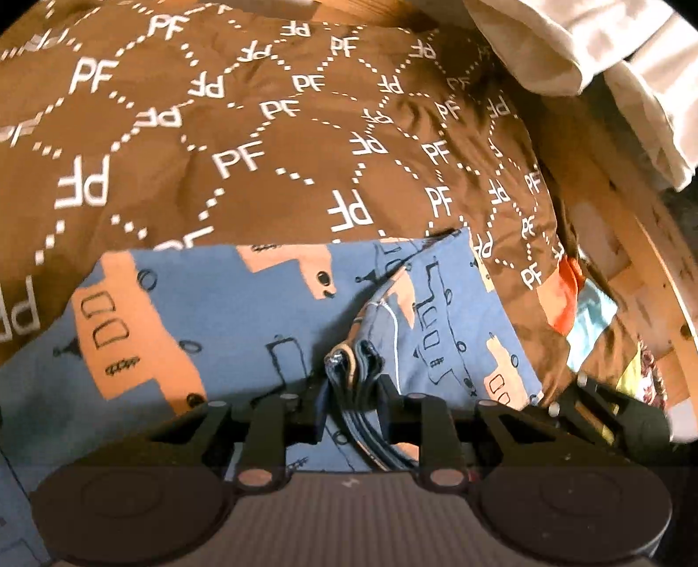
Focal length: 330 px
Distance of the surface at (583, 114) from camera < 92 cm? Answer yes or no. yes
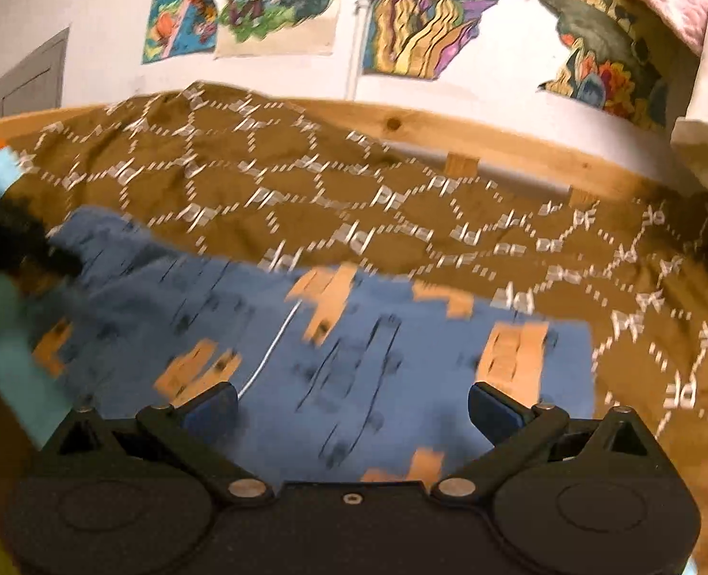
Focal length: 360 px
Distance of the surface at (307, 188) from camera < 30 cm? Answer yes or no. no
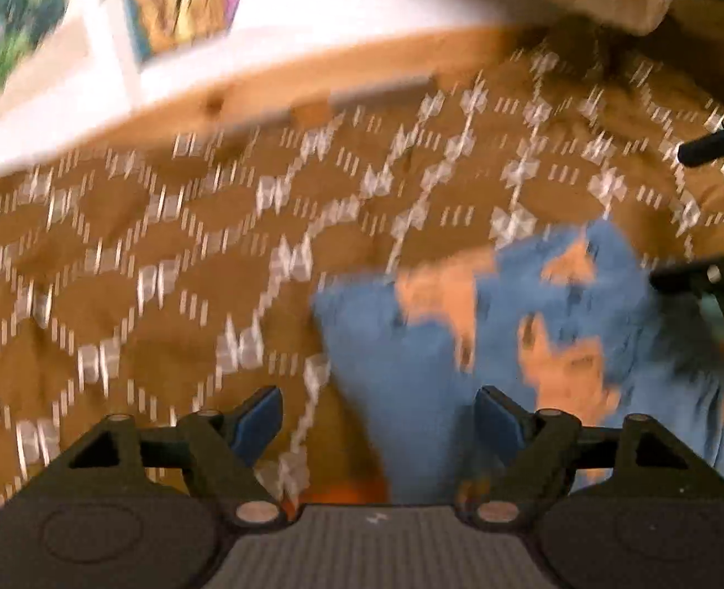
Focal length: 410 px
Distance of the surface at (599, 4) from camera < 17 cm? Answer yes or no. no
